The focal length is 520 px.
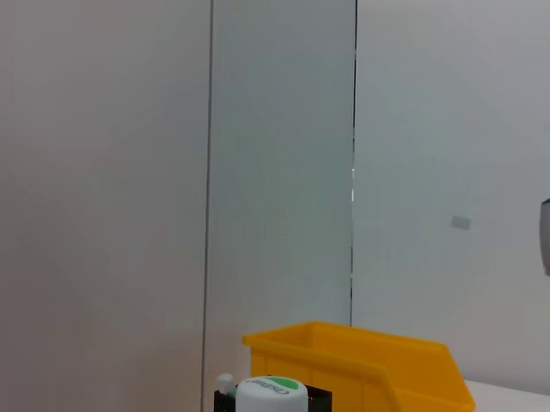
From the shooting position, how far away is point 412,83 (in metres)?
0.973

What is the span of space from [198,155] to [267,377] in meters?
0.459

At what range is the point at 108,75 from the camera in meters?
0.558

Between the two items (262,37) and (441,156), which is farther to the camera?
(441,156)

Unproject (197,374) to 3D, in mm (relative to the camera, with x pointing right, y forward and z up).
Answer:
(-92, 671, -213)

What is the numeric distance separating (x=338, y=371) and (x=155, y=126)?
33.8 centimetres

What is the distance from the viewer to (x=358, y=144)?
1.024 metres

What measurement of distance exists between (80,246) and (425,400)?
41.3 cm

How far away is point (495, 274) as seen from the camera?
884mm

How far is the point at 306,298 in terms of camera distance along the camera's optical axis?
0.884 metres

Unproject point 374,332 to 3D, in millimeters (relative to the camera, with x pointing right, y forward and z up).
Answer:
(130, 652, -154)

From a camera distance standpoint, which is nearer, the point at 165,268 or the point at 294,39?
the point at 165,268

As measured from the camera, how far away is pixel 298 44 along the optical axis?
85.7 centimetres

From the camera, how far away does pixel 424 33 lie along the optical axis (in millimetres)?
963

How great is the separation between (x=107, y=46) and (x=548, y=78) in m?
0.688

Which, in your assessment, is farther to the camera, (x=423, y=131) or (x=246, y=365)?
(x=423, y=131)

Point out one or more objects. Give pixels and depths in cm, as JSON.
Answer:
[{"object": "trash can", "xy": [360, 369], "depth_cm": 50.7}]

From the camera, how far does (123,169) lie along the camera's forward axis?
0.574 meters
